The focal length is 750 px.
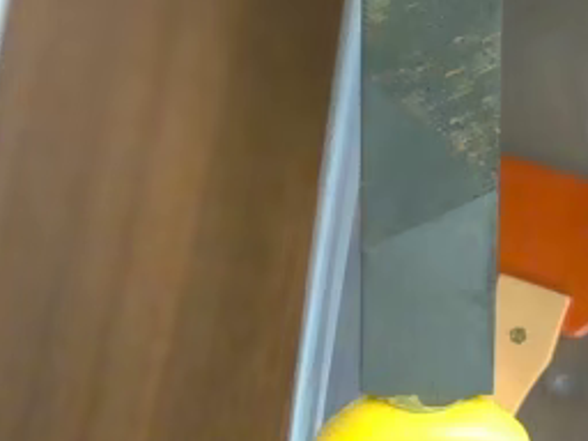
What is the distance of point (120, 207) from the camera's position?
43.5cm

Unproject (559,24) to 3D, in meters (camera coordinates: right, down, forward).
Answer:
(0.124, -0.093, 0.339)

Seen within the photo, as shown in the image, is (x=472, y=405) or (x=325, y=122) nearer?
(x=472, y=405)

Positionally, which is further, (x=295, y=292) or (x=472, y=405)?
(x=295, y=292)

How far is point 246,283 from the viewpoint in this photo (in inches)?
15.86

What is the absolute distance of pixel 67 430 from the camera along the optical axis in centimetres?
44.8

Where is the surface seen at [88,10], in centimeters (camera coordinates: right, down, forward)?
(-11.0, -11.5, 44.5)

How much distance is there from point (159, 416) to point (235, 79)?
187 mm

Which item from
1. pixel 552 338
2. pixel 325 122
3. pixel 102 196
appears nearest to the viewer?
pixel 552 338

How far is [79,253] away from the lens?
446 mm

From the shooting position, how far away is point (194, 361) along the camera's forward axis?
0.415 meters

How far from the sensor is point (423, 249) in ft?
0.264

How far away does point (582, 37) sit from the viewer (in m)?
0.335

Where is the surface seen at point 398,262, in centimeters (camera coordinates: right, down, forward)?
(1.2, 0.5, 8.1)

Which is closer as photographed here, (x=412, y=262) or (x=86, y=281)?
(x=412, y=262)

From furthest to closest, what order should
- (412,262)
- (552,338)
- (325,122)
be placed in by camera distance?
(325,122) > (552,338) > (412,262)

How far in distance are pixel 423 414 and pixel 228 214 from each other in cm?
32.9

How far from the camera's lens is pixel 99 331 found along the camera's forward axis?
1.442ft

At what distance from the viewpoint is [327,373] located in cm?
38.3

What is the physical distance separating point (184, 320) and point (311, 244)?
0.084 metres

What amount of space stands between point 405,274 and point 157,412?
1.206 feet

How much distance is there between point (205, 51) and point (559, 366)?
24.5 centimetres

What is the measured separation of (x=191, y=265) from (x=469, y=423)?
0.342 m
